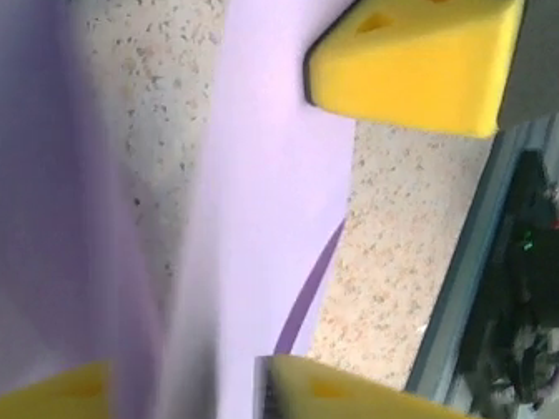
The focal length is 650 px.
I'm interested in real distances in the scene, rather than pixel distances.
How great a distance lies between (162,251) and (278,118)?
8.0 centimetres

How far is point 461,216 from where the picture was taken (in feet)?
1.27

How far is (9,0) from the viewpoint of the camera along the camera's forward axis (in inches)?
5.90

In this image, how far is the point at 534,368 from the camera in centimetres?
41.1

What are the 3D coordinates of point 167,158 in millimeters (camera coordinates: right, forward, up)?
(-34, 194, 15)

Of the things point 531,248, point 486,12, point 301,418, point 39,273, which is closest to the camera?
point 301,418

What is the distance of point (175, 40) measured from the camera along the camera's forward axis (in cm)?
19.9

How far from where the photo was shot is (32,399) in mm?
74

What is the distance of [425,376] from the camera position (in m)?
0.34

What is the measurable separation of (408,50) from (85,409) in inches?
3.27

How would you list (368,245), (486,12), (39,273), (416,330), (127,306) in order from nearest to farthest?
(486,12), (39,273), (127,306), (368,245), (416,330)

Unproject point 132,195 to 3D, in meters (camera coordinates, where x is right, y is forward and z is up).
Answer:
(-0.042, 0.182, 0.004)

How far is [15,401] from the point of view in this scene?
73 millimetres

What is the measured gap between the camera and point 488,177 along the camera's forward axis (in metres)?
0.43

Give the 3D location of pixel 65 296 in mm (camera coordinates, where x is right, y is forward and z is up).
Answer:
(-54, 161, -22)

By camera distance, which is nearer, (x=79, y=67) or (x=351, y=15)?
(x=351, y=15)

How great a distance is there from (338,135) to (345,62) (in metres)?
0.03

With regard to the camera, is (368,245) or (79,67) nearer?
(79,67)

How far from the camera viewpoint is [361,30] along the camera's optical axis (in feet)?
0.41

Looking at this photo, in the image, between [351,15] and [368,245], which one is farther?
[368,245]

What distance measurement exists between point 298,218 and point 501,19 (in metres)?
0.06

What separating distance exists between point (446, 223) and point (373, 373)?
0.362 ft
